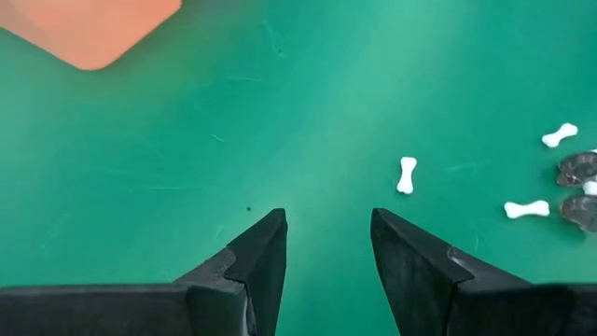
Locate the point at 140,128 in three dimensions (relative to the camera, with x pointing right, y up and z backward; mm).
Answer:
(-116, 30, -216)

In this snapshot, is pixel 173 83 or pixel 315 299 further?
pixel 173 83

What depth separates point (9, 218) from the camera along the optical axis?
0.604ft

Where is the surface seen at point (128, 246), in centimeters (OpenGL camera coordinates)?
(-10.2, -4.6, -17.7)

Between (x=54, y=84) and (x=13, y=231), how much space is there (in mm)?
118

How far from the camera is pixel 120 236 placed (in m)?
0.180

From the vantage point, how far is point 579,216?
181 mm

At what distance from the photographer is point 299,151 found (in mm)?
208

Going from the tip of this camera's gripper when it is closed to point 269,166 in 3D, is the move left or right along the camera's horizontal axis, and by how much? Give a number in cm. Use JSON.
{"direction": "left", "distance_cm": 3.2}

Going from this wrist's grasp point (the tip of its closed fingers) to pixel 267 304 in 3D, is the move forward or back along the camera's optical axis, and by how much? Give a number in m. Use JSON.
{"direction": "back", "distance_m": 0.034}

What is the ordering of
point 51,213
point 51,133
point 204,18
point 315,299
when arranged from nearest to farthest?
point 315,299 < point 51,213 < point 51,133 < point 204,18

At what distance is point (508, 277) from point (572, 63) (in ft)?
0.936

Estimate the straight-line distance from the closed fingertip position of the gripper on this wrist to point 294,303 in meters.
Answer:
0.079

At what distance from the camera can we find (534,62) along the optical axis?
25.0 cm

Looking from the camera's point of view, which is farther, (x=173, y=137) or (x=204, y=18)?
(x=204, y=18)

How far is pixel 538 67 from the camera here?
0.247 metres

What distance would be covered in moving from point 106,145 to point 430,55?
26.0 cm

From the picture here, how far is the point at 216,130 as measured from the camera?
0.216 metres

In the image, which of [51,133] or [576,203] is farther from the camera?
[51,133]

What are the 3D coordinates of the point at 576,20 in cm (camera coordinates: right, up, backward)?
(25.2, 13.6, -27.4)

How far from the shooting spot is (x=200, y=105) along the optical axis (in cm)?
22.5

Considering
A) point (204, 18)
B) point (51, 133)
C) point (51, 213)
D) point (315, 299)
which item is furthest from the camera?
point (204, 18)

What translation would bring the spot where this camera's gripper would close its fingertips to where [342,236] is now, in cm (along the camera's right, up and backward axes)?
(1.5, -2.1, -7.2)

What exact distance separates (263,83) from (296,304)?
160mm

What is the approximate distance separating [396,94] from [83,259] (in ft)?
0.774

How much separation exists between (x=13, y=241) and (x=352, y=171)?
210mm

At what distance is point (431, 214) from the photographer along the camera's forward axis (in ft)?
0.619
